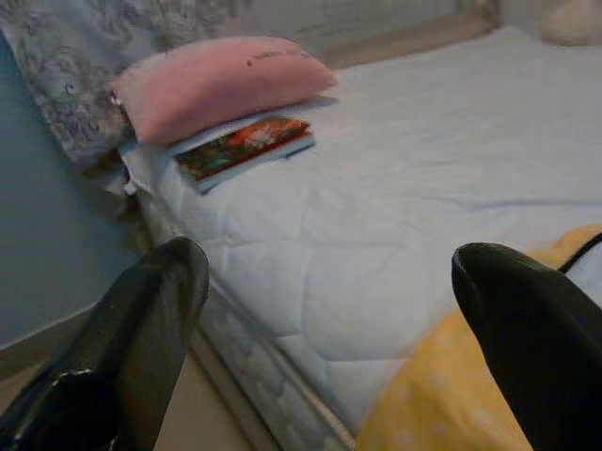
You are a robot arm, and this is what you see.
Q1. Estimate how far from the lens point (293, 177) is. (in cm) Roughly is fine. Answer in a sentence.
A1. The depth is 52 cm.

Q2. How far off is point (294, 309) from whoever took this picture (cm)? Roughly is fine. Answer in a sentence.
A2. I'd say 36 cm.

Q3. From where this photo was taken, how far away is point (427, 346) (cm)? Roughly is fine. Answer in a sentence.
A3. The depth is 27 cm.

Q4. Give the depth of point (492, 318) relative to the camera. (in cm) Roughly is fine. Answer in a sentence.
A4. The depth is 9 cm.

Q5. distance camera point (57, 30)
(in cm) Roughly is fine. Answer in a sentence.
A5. It's 72 cm away.

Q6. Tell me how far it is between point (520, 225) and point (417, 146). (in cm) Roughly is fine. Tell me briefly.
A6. Around 22 cm, point to point.

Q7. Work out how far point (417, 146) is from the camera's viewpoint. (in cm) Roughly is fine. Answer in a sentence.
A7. I'd estimate 55 cm.

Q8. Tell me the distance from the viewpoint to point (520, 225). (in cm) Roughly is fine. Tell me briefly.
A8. Close to 37 cm.

